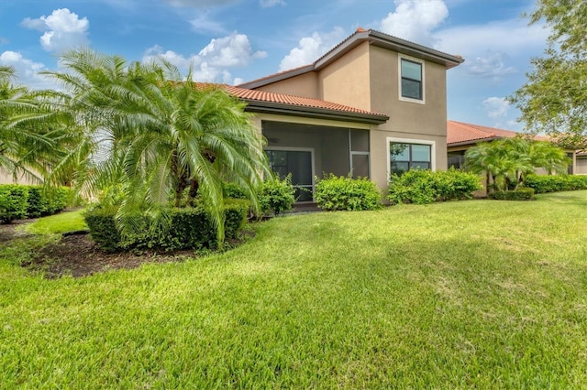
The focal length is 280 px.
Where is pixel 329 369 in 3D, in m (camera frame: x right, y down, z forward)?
(0.30, 1.45, 2.34)

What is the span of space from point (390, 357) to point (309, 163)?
1385 cm

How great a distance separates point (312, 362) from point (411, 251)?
385 centimetres

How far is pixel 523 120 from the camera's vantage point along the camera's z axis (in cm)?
1394

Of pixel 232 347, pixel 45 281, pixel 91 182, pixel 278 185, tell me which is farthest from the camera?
pixel 278 185

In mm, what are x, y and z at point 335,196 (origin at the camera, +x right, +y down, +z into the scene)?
(1652, 54, 11156)

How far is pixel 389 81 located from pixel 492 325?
12647 millimetres

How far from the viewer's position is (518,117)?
1415 cm

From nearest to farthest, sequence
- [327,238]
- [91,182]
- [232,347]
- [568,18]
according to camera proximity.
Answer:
[232,347] < [91,182] < [327,238] < [568,18]

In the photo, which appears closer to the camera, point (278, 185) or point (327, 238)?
point (327, 238)

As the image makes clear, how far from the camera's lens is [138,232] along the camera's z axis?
556 centimetres

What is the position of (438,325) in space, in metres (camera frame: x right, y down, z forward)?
(1.53, 1.38, 2.97)

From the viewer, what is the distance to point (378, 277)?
4250 millimetres

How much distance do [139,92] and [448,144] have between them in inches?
750

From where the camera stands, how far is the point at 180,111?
5.27 m

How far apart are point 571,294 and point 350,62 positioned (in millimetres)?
12793

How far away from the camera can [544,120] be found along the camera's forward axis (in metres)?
13.0

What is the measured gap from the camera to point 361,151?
13516 millimetres

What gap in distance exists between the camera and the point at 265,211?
32.2 ft

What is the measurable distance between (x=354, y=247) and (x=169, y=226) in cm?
377

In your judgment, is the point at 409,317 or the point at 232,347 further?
the point at 409,317

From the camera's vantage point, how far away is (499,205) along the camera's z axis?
39.5 ft

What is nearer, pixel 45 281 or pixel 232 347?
pixel 232 347
